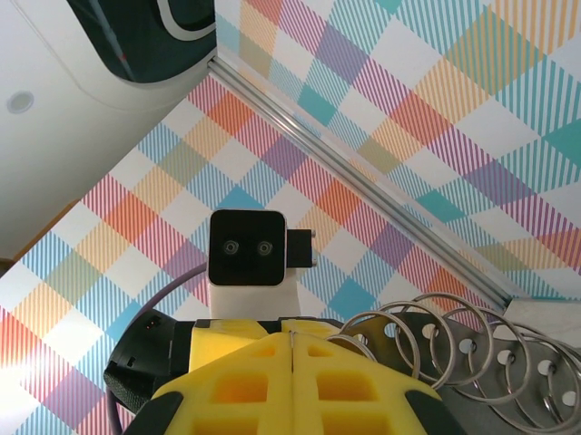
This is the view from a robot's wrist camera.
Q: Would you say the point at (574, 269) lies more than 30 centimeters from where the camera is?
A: Yes.
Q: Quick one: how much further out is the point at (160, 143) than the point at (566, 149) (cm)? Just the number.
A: 37.9
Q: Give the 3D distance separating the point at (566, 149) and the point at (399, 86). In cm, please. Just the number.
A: 25.0
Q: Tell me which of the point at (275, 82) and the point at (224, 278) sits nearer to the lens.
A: point at (224, 278)
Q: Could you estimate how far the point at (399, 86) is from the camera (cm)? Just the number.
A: 57.8
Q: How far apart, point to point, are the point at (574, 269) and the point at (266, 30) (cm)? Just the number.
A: 73.1
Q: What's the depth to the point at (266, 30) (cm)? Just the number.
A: 68.6
